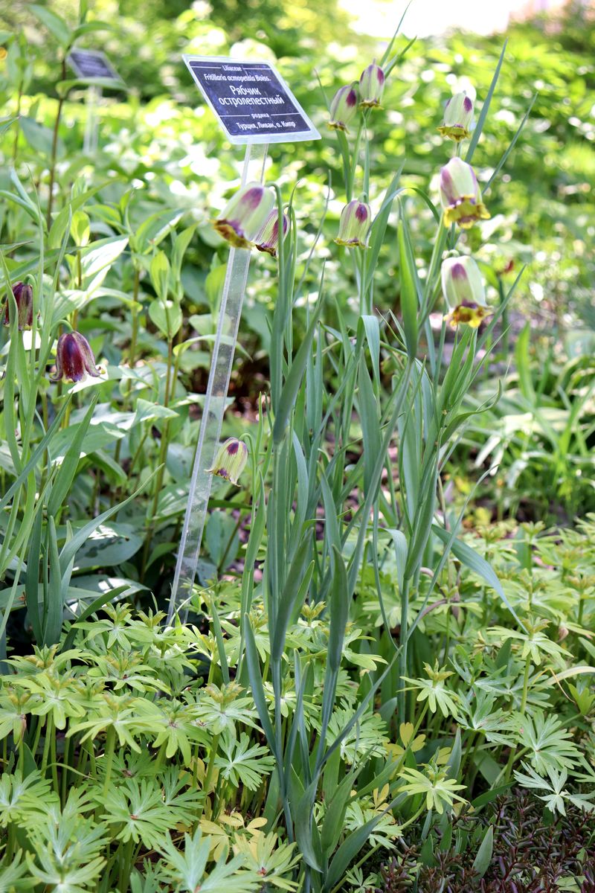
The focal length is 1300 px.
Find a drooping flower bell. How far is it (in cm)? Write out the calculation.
Location: (460, 195)
Endpoints: (451, 158), (468, 228)
Apparent span = √((468 - 451)² + (228 - 158)²) = 72 px
Physical span ≈ 3.9 cm
Distance = focal length · physical span / apparent span = 1300 · 3.9 / 72 = 70.4 cm
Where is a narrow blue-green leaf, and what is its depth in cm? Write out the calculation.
Location: (294, 378)
Endpoints: (275, 442), (321, 299)
Apparent span = √((321 - 275)² + (442 - 299)²) = 150 px
Physical span ≈ 8.1 cm
Distance = focal length · physical span / apparent span = 1300 · 8.1 / 150 = 70.2 cm
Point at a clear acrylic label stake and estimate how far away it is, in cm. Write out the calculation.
Location: (214, 405)
Endpoints: (182, 619), (257, 143)
Apparent span = √((257 - 182)² + (619 - 143)²) = 482 px
Physical span ≈ 32.7 cm
Distance = focal length · physical span / apparent span = 1300 · 32.7 / 482 = 88.2 cm
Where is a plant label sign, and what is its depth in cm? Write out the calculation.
Location: (251, 100)
Endpoints: (183, 57), (318, 138)
Apparent span = √((318 - 183)² + (138 - 57)²) = 157 px
Physical span ≈ 10.1 cm
Distance = focal length · physical span / apparent span = 1300 · 10.1 / 157 = 83.6 cm
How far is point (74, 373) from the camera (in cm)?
87.1
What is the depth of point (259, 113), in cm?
83.5
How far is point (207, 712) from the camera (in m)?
0.756
